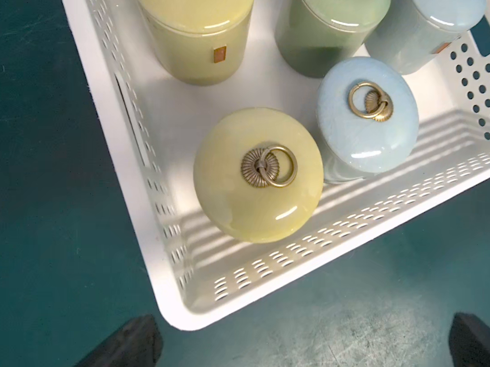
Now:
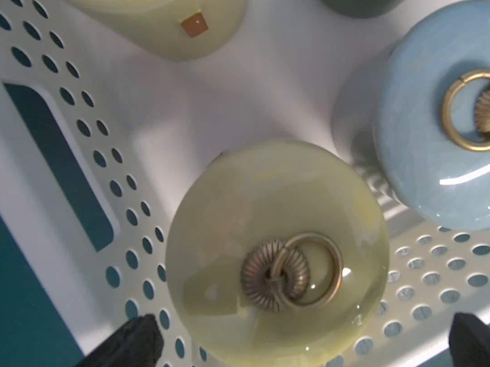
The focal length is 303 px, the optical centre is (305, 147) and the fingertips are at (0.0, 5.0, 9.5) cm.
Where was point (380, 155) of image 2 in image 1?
[318, 122]
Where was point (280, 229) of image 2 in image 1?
[263, 144]
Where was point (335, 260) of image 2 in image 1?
[293, 162]
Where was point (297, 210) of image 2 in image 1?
[273, 136]
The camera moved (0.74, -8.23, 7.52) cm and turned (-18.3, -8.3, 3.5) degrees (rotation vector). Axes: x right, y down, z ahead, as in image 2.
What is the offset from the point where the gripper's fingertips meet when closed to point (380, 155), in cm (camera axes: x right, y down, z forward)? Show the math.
Match in image 1: (318, 122)
Lens distortion: small
With the camera's turn undone = (318, 122) rotated by (18.3, 8.3, -3.5) degrees = (361, 14)
Shift in y = 14 - 155 = -141 px
Pixels from centre = 14 - 147 = -133 px
Depth = (focal length * move down - pixels from centre * move ahead) / shift = (303 * (-8.23) - (-133) * 7.52) / (-141) = (-2493.69 - (-1000.16)) / (-141) = -1493.53 / (-141) = 10.6 cm
Right of the camera = (x - centre x) * depth / focal length = (380 - 305) * 10.6 / 303 = 2.6 cm
Down from the camera = (y - centre y) * depth / focal length = (155 - 147) * 10.6 / 303 = 0.3 cm
From the fingertips = (right, down, depth) - fingertips = (2.6, 0.3, 10.6) - (0.0, 5.0, 9.5) = (2.6, -4.7, 1.1) cm
If I closed now, would that point be between the fingertips? no
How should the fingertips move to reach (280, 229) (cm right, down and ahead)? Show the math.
Match in image 1: (263, 144)
Lens distortion: small
With the camera's turn undone = (263, 144) rotated by (18.3, 8.3, -3.5) degrees = (303, 45)
Shift in y = 45 - 229 = -184 px
Pixels from centre = 45 - 147 = -102 px
Depth = (focal length * move down - pixels from centre * move ahead) / shift = (303 * (-8.23) - (-102) * 7.52) / (-184) = (-2493.69 - (-767.04)) / (-184) = -1726.65 / (-184) = 9.4 cm
Right of the camera = (x - centre x) * depth / focal length = (280 - 305) * 9.4 / 303 = -0.8 cm
Down from the camera = (y - centre y) * depth / focal length = (229 - 147) * 9.4 / 303 = 2.5 cm
From the fingertips = (right, down, depth) - fingertips = (-0.8, 2.5, 9.4) - (0.0, 5.0, 9.5) = (-0.8, -2.5, -0.1) cm
If I closed now, would that point be between the fingertips? no
